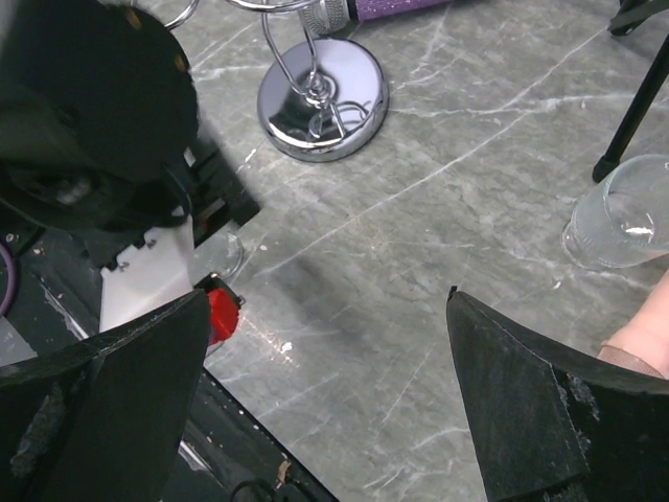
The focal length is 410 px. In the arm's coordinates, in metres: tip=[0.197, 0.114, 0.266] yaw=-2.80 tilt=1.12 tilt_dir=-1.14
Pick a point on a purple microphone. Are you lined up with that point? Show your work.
Purple microphone: pixel (326, 16)
Going straight down, the gripper lands at: (392, 330)
Error right in the picture ≈ -0.058 m
Error up in the picture ≈ 0.335 m
Picture right, in the arm's axes = (cos(yaw), sin(yaw)) = (cos(-2.80), sin(-2.80)) = (-0.942, -0.335)
Picture up, in the arm's axes = (-sin(yaw), cos(yaw)) = (0.335, -0.942)
Move = error right × picture right + error up × picture up = -0.058 × (-0.942, -0.335) + 0.335 × (0.335, -0.942) = (0.167, -0.296) m
New position = tip + move = (0.197, 0.114) + (0.167, -0.296) = (0.364, -0.182) m
Distance to move = √(0.167² + (-0.296)²) = 0.340 m
Lined up (within 0.02 m)? 0.340 ≥ 0.02, so no
